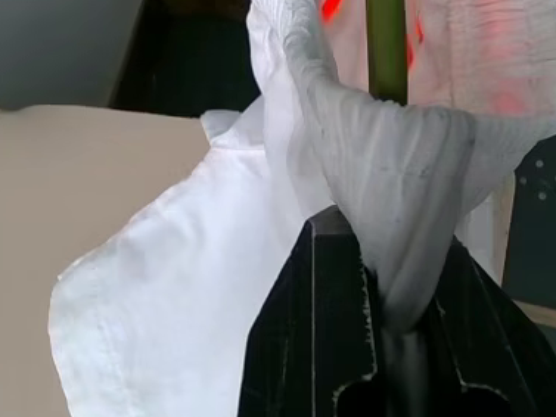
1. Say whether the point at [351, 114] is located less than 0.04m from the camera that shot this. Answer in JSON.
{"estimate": false}
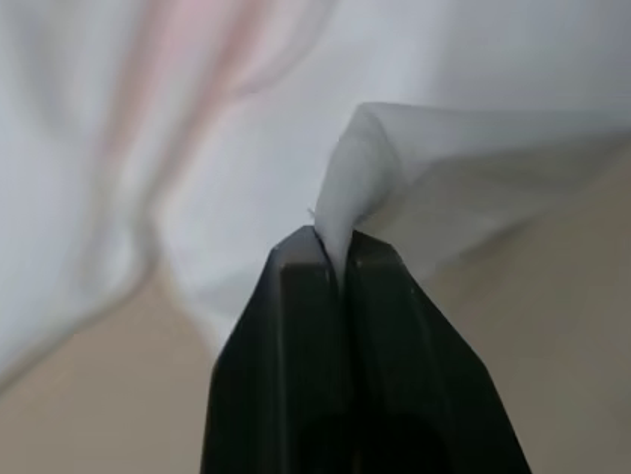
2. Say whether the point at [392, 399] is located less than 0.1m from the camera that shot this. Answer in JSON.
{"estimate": true}
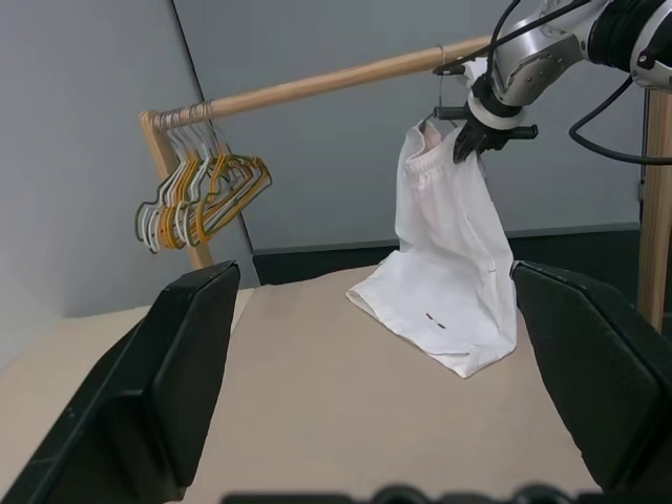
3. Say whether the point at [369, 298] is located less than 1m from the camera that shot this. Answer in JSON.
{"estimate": true}
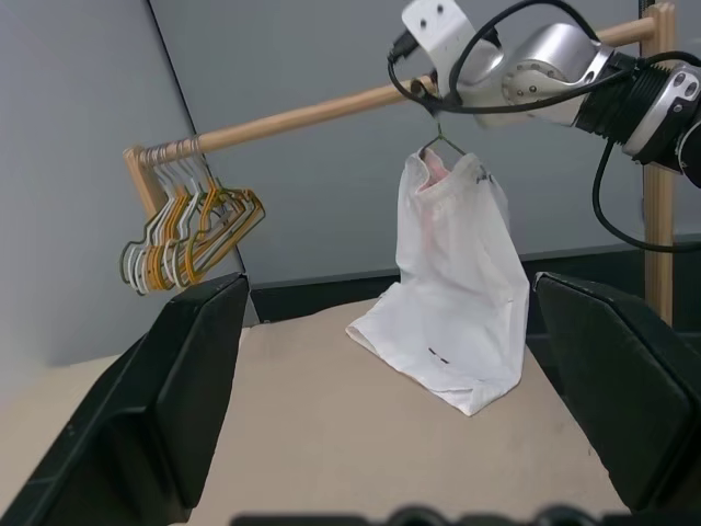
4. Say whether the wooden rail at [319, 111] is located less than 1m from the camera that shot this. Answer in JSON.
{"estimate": true}
